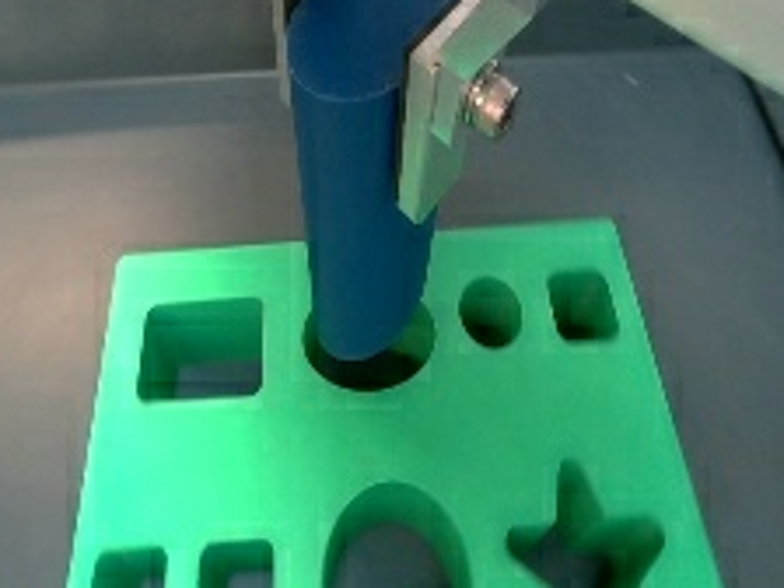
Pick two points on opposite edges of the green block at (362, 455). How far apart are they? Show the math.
True size: about 23.0 cm
Opposite edges: (89, 455), (680, 455)
Size in pixels = 680 - 89 = 591 px
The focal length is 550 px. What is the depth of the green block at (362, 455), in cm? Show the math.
Depth = focal length * true size / size in pixels = 550 * 23.0 / 591 = 21.4 cm
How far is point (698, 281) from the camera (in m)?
0.29
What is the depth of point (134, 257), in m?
0.25
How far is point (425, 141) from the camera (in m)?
0.12
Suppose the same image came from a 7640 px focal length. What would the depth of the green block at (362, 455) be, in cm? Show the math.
Depth = focal length * true size / size in pixels = 7640 * 23.0 / 591 = 297.3 cm
